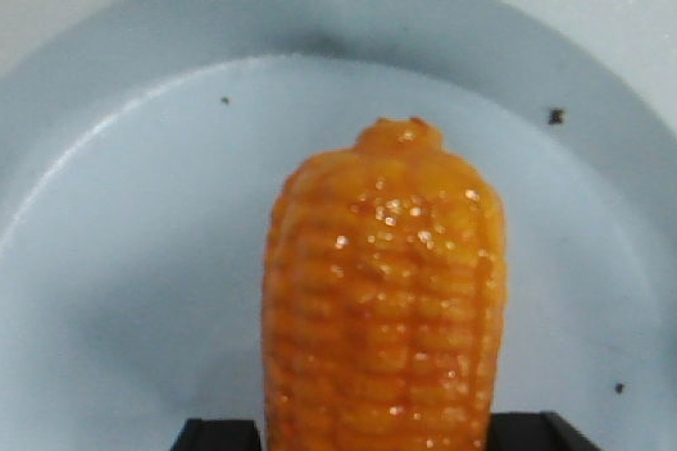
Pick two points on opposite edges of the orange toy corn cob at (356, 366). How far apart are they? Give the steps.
True size ≈ 3.7 cm
Opposite edges: (264, 366), (495, 366)
Size in pixels = 495 − 264 = 231 px
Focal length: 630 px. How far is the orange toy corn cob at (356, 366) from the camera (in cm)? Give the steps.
Distance = focal length × true size / size in pixels = 630 × 3.7 / 231 = 10.1 cm
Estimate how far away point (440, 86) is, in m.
0.133
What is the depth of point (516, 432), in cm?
10.6
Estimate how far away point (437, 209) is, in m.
0.095
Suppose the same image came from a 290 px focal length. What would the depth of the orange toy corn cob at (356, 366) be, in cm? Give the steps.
Distance = focal length × true size / size in pixels = 290 × 3.7 / 231 = 4.6 cm
